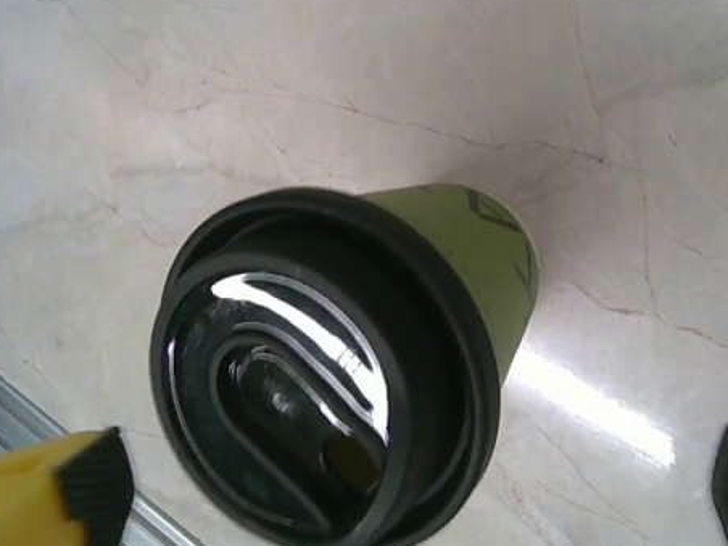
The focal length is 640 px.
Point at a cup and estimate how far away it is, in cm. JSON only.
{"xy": [321, 382], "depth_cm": 13.0}
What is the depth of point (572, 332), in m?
0.231
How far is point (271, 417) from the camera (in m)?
0.142
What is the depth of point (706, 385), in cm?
21.5
